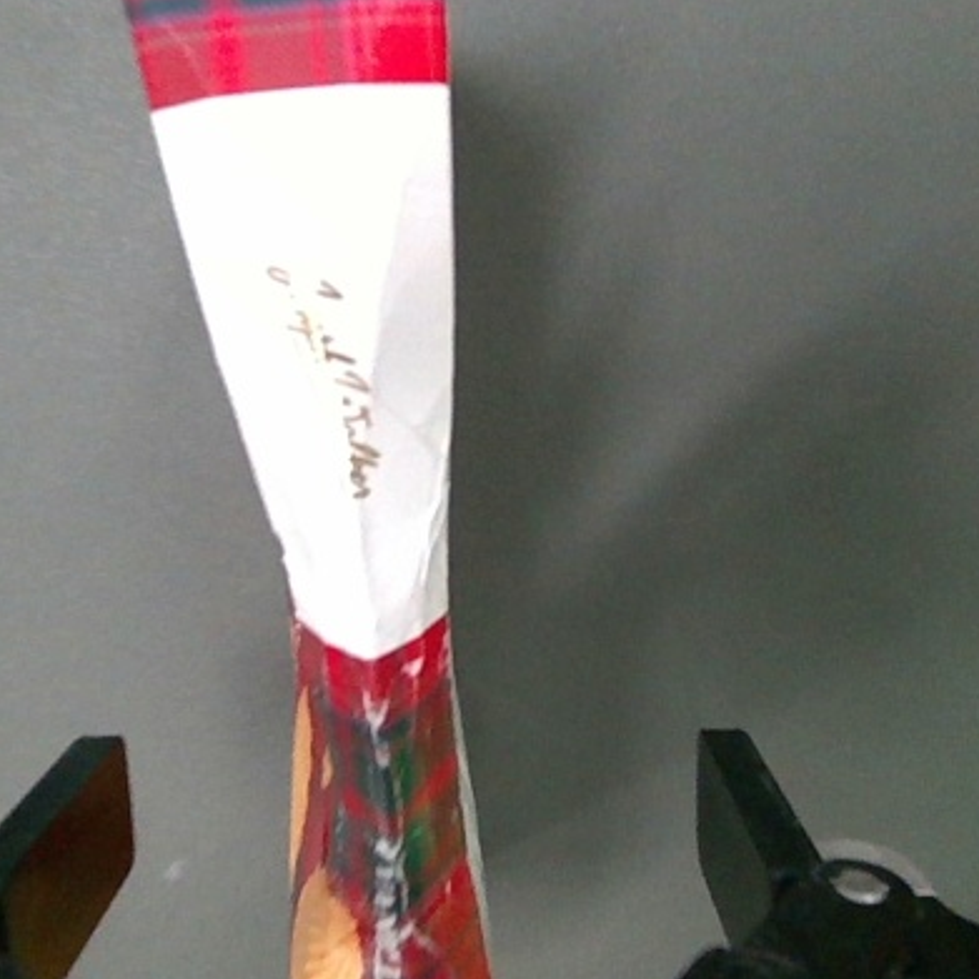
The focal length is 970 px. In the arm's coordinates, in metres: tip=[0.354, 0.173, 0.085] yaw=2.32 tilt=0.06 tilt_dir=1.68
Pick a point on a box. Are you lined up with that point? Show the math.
Box: at (326, 444)
Where the gripper would land: (406, 742)
Offset right in the image ≈ -0.008 m
Offset up in the image ≈ 0.057 m
Image right, in the arm's axes = (cos(yaw), sin(yaw)) = (cos(2.32), sin(2.32)) = (-0.681, 0.732)
Image up, in the arm's axes = (-sin(yaw), cos(yaw)) = (-0.732, -0.681)
Move = offset right × image right + offset up × image up = -0.008 × (-0.681, 0.732) + 0.057 × (-0.732, -0.681) = (-0.036, -0.045) m
Goal = tip + move = (0.354, 0.173) + (-0.036, -0.045) = (0.318, 0.128) m
Distance to move = √((-0.036)² + (-0.045)²) = 0.058 m
Lined up (within 0.02 m)? 0.058 ≥ 0.02, so no
